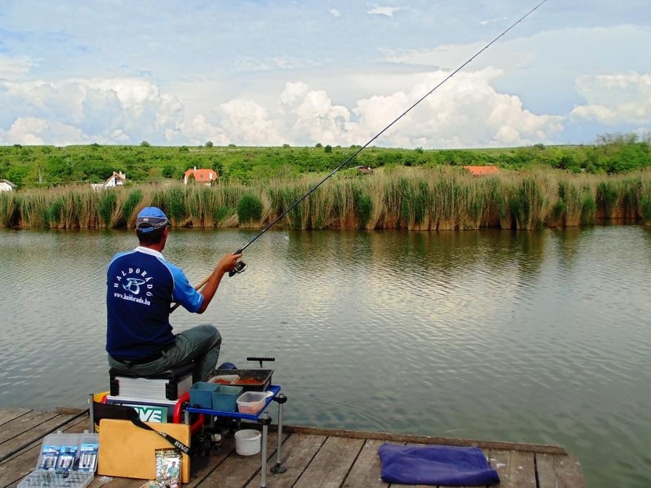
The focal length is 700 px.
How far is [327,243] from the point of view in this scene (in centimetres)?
2057

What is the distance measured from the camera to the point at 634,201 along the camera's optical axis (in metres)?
26.4

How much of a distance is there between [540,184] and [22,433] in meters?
21.7

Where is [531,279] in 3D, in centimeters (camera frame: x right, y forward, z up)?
(402, 1389, -70)

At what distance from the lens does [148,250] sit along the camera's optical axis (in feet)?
15.7

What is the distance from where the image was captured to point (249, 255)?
17.8 meters

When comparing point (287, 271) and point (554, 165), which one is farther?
point (554, 165)

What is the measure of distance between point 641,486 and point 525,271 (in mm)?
9841

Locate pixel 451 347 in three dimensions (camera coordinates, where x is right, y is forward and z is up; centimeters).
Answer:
(160, 902, -132)

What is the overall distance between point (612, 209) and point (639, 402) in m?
21.1

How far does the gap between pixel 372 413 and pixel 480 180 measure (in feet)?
63.1

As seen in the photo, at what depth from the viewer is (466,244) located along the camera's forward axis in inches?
780

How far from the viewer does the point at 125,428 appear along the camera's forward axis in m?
4.59

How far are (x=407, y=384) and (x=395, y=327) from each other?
2.46m

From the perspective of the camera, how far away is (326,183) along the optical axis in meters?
25.3

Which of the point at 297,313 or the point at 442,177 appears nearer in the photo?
the point at 297,313

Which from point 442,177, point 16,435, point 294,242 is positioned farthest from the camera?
point 442,177

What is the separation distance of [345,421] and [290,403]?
665 mm

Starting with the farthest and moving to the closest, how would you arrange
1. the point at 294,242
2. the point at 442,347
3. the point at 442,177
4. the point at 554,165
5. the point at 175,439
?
the point at 554,165, the point at 442,177, the point at 294,242, the point at 442,347, the point at 175,439

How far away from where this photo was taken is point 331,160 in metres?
77.0

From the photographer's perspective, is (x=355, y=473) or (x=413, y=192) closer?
(x=355, y=473)

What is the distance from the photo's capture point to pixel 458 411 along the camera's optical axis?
691 cm

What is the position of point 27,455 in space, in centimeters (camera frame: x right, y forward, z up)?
(-220, 508, -156)
